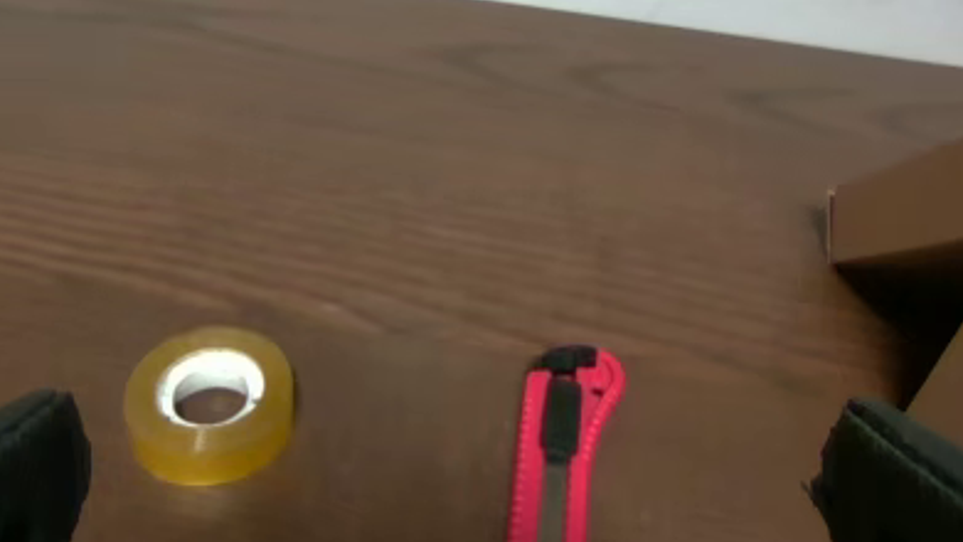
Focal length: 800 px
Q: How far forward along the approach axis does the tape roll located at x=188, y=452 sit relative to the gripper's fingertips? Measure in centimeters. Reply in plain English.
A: Ignoring sideways offset, the tape roll located at x=188, y=452 is ahead of the fingertips along the approach axis by 11.9 cm.
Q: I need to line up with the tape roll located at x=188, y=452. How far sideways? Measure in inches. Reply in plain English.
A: With respect to the gripper tips, the lateral displacement of the tape roll located at x=188, y=452 is 3.3 in to the left.
